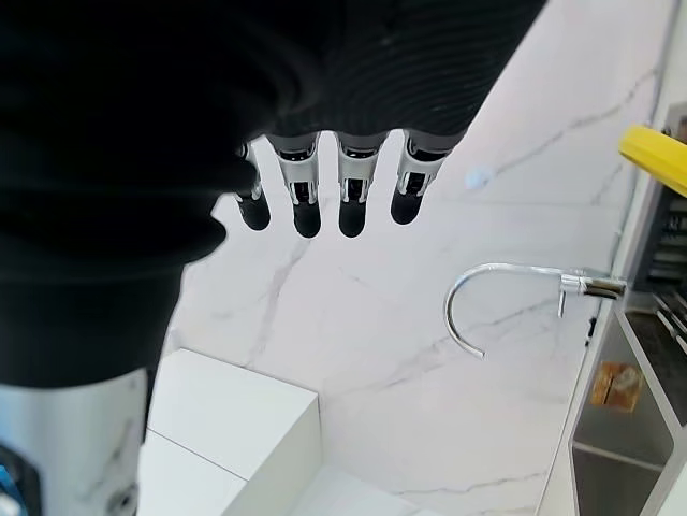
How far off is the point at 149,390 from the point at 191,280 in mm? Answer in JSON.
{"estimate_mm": 1503}

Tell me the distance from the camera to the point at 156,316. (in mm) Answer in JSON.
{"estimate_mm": 56}

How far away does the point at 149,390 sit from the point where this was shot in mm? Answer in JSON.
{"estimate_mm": 63}

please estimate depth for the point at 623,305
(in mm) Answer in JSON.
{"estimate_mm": 617}

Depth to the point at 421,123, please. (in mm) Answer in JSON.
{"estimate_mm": 73}

